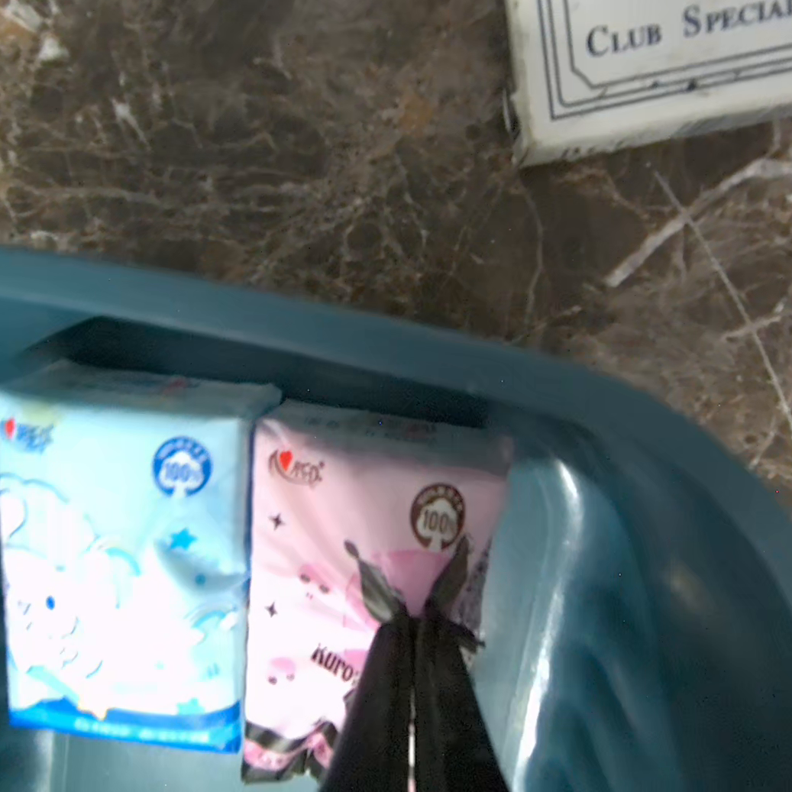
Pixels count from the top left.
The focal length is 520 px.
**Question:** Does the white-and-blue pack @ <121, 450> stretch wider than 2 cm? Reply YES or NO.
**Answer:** YES

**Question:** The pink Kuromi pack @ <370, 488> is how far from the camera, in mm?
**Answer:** Roughly 97 mm.

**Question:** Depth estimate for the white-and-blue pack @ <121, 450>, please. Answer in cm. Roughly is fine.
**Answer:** The depth is 10 cm.

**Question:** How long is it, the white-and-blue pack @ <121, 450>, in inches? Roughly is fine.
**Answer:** It's 3 in long.

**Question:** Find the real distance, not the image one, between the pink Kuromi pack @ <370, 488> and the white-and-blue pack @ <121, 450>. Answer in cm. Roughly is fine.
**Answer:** The distance is about 5 cm.

